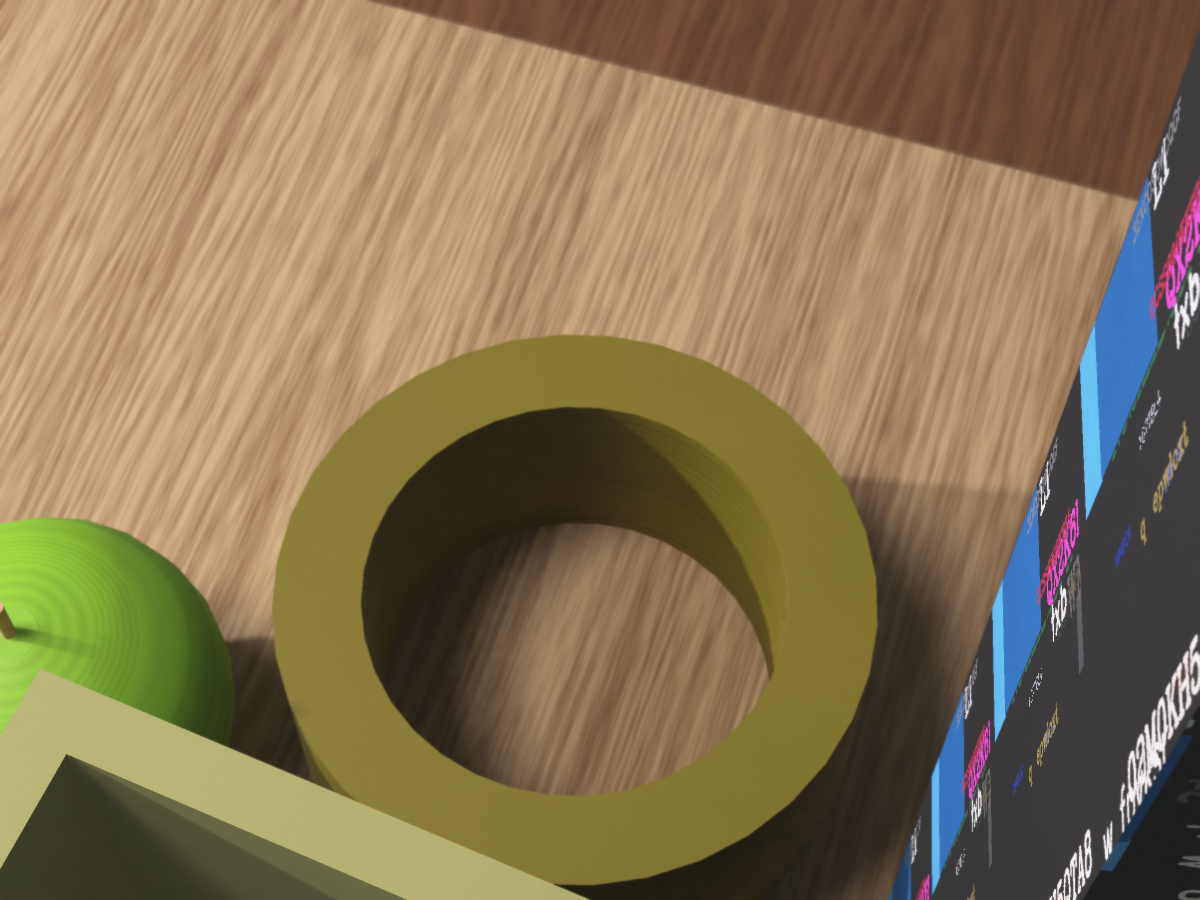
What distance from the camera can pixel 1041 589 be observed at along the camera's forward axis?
0.282m

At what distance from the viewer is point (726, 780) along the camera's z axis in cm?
39.9

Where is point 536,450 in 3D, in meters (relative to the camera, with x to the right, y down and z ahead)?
(-0.012, 0.000, 0.447)

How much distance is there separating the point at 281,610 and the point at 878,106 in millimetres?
1229

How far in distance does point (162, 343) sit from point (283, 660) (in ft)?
0.366

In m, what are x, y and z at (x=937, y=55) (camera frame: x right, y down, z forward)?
(0.232, -0.271, 1.611)

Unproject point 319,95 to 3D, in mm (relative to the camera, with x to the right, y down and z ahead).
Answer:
(-63, -80, 527)

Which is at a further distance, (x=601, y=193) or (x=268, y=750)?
(x=601, y=193)

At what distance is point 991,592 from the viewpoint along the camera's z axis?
0.469m

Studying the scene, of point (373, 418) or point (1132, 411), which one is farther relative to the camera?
point (373, 418)

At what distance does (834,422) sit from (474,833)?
13.6 centimetres

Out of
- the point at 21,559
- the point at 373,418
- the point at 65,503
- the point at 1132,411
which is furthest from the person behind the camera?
the point at 65,503

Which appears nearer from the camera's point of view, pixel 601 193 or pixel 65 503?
pixel 65 503

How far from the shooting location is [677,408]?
434 millimetres

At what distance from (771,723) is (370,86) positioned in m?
0.197

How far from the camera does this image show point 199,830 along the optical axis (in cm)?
27.6

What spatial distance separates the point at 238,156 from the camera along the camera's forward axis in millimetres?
519

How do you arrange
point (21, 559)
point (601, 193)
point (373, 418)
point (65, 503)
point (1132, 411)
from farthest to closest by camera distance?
point (601, 193) > point (65, 503) > point (373, 418) > point (21, 559) > point (1132, 411)

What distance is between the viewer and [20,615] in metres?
0.398

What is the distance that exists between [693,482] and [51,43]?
0.641 ft

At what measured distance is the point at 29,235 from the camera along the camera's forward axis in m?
0.509

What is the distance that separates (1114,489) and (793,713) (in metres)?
0.172

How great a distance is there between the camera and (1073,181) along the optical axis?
5.121 ft
